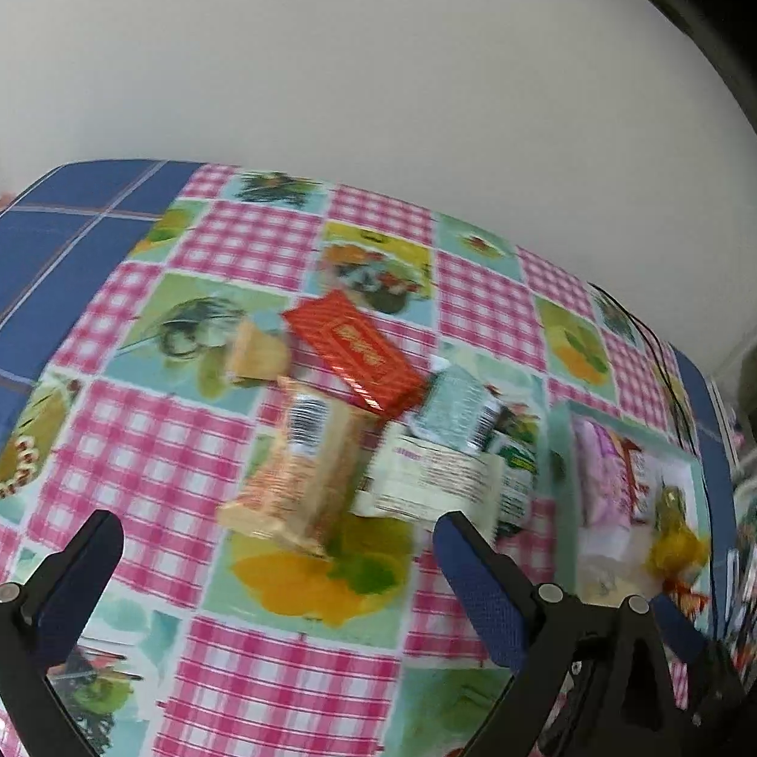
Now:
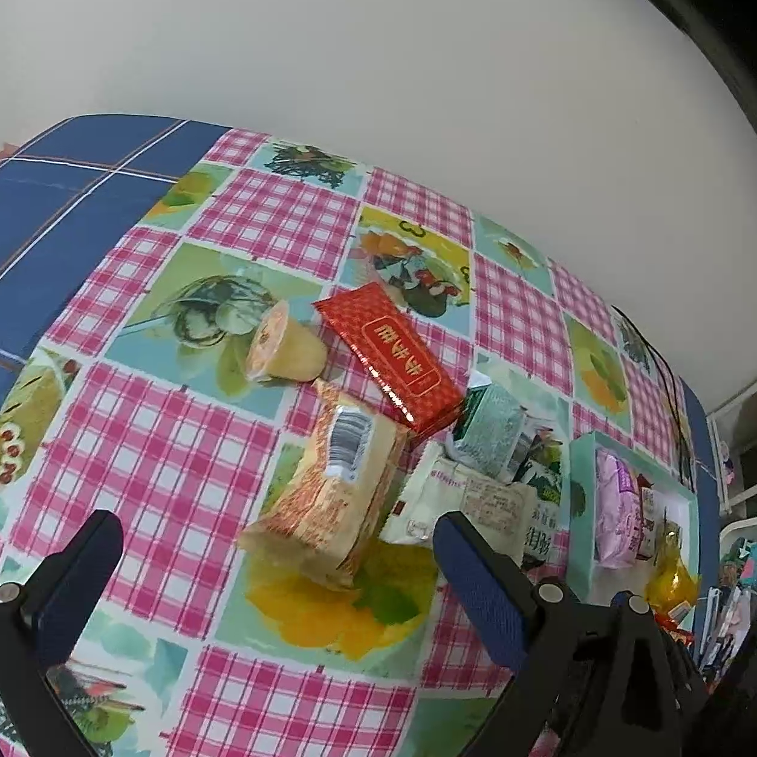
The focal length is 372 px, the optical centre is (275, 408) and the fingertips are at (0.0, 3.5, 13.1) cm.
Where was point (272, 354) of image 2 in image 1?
[240, 360]
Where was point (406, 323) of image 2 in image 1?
[366, 322]
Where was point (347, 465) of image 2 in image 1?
[306, 443]
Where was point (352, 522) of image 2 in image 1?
[314, 492]
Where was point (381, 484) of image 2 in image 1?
[342, 459]
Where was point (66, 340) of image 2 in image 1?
[69, 363]
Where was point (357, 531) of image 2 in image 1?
[321, 502]
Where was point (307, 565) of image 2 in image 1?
[279, 536]
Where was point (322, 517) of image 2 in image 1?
[286, 489]
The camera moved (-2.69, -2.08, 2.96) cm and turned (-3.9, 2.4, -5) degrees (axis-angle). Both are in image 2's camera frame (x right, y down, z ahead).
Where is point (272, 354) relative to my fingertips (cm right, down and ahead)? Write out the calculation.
Match in image 1: (240, 360)
Lens distortion: small
With the camera's turn undone = (240, 360) rotated by (3.9, -2.4, 5) degrees = (229, 330)
Shift in x = 229 - 272 = -43 px
Pixels from centre = 229 - 275 = -46 px
Depth = (focal length * move right - pixels from centre * move ahead) / shift = (372 * (-2.69) - (-46) * 2.96) / (-43) = (-1000.68 - (-136.16)) / (-43) = -864.52 / (-43) = 20.1 cm
Right of the camera = (x - centre x) * depth / focal length = (272 - 275) * 20.1 / 372 = -0.2 cm
Down from the camera = (y - centre y) * depth / focal length = (354 - 408) * 20.1 / 372 = -2.9 cm
From the fingertips = (right, down, depth) - fingertips = (-0.2, -2.9, 20.1) - (0.0, 3.5, 13.1) = (-0.2, -6.4, 7.0) cm
If I closed now, would that point be between the fingertips? no
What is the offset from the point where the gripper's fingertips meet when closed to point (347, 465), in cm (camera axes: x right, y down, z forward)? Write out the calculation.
Match in image 1: (306, 443)
Lens distortion: small
With the camera's turn undone = (306, 443) rotated by (3.9, -2.4, 5) degrees = (288, 419)
Shift in x = 288 - 347 = -59 px
Pixels from centre = 288 - 275 = 13 px
Depth = (focal length * move right - pixels from centre * move ahead) / shift = (372 * (-2.69) - 13 * 2.96) / (-59) = (-1000.68 - 38.48) / (-59) = -1039.16 / (-59) = 17.6 cm
Right of the camera = (x - centre x) * depth / focal length = (347 - 275) * 17.6 / 372 = 3.4 cm
Down from the camera = (y - centre y) * depth / focal length = (465 - 408) * 17.6 / 372 = 2.7 cm
From the fingertips = (right, down, depth) - fingertips = (3.4, 2.7, 17.6) - (0.0, 3.5, 13.1) = (3.4, -0.8, 4.5) cm
If I closed now, would that point be between the fingertips? no
